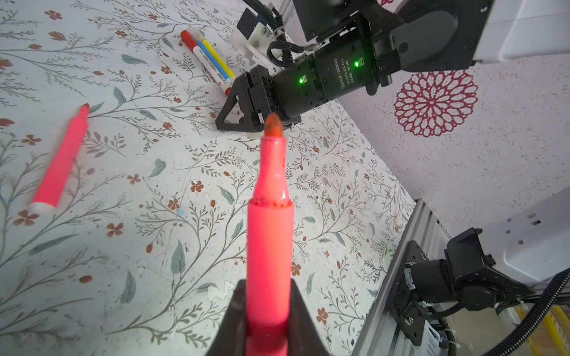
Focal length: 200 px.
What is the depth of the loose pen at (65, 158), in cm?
20.2
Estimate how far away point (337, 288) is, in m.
0.296
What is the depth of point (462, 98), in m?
0.487
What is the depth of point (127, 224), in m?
0.202
